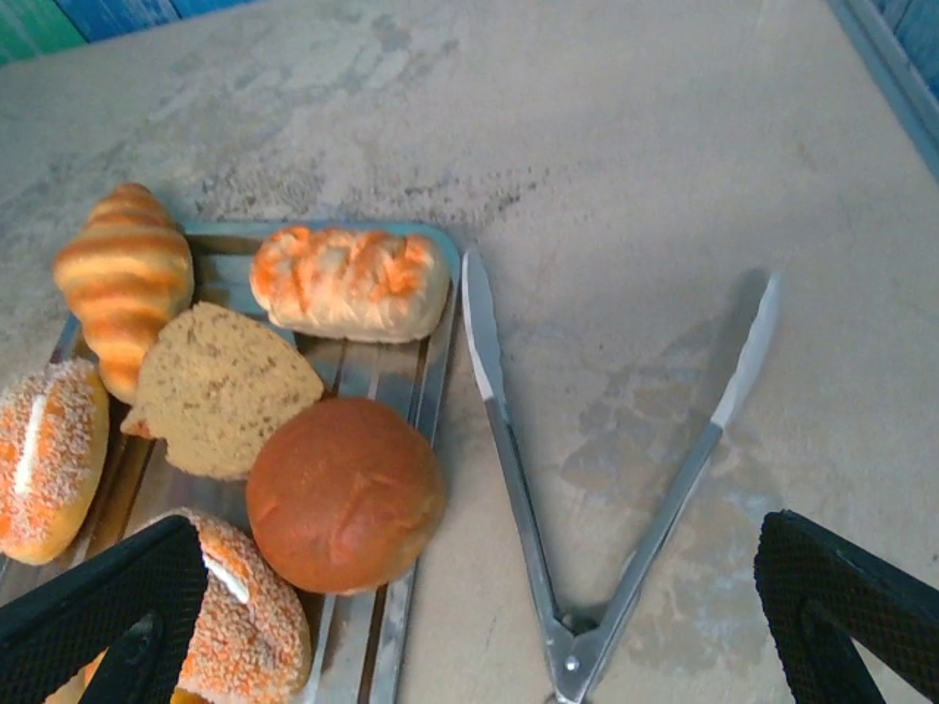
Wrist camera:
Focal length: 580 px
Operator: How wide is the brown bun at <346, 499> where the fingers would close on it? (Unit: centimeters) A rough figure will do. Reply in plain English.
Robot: It's about 9 centimeters across.
